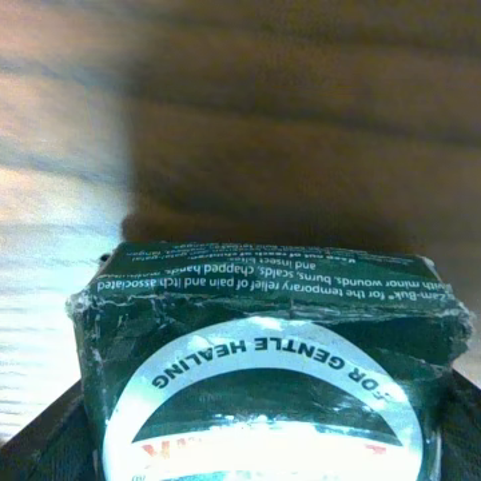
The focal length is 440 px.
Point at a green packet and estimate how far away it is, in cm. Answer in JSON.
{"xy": [269, 353], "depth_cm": 6.7}
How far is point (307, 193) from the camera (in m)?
0.083
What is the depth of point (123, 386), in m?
0.069
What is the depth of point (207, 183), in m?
0.083
